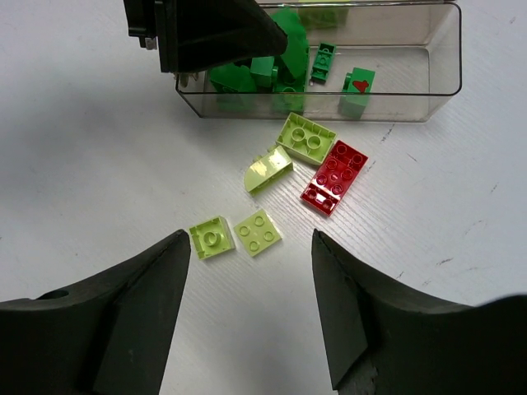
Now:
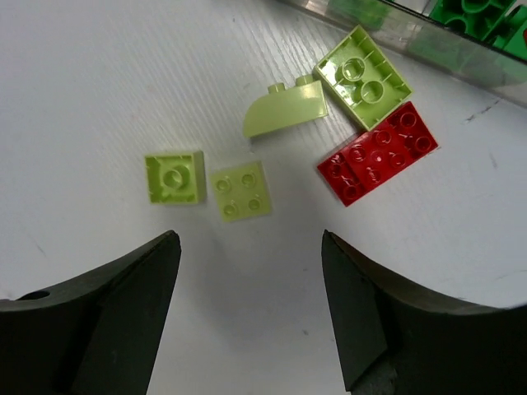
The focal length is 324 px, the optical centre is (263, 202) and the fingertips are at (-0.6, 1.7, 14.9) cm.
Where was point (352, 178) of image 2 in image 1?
[325, 196]
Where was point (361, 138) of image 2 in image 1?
[319, 170]
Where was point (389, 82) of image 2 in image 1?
[322, 135]
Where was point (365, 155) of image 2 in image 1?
[326, 179]
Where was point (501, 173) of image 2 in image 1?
[421, 163]
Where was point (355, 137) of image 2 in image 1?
[316, 172]
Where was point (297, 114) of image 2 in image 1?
[273, 168]
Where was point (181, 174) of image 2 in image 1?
[214, 233]
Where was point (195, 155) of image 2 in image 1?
[221, 218]
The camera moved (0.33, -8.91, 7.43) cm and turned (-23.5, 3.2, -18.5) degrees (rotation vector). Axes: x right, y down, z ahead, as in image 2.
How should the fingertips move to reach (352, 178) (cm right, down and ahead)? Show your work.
Match in image 1: (325, 196)
Lens distortion: small
Without the rotation = (325, 196) rotated by (23.5, -3.2, 18.5) degrees = (332, 77)
Shift in y = 77 - 178 = -101 px
Pixels from centre = 77 - 202 = -125 px
Depth = (focal length · move down - pixels from centre · move ahead) / shift = (324 · (-8.91) - (-125) · 7.43) / (-101) = (-2886.84 - (-928.75)) / (-101) = -1958.09 / (-101) = 19.4 cm
Right of the camera = (x - centre x) · depth / focal length = (352 - 263) · 19.4 / 324 = 5.3 cm
Down from the camera = (y - centre y) · depth / focal length = (178 - 202) · 19.4 / 324 = -1.4 cm
From the fingertips = (right, down, depth) - fingertips = (5.3, -1.4, 19.4) - (-0.6, 1.7, 14.9) = (5.9, -3.1, 4.5) cm
Between the fingers? no
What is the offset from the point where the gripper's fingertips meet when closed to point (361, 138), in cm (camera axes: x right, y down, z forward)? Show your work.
Match in image 1: (319, 170)
Lens distortion: small
Without the rotation = (319, 170) rotated by (23.5, -3.2, 18.5) degrees = (338, 45)
Shift in y = 45 - 138 = -93 px
Pixels from centre = 45 - 202 = -157 px
Depth = (focal length · move down - pixels from centre · move ahead) / shift = (324 · (-8.91) - (-157) · 7.43) / (-93) = (-2886.84 - (-1166.51)) / (-93) = -1720.33 / (-93) = 18.5 cm
Right of the camera = (x - centre x) · depth / focal length = (361 - 263) · 18.5 / 324 = 5.6 cm
Down from the camera = (y - centre y) · depth / focal length = (138 - 202) · 18.5 / 324 = -3.7 cm
From the fingertips = (right, down, depth) - fingertips = (5.6, -3.7, 18.5) - (-0.6, 1.7, 14.9) = (6.2, -5.4, 3.6) cm
Between the fingers? no
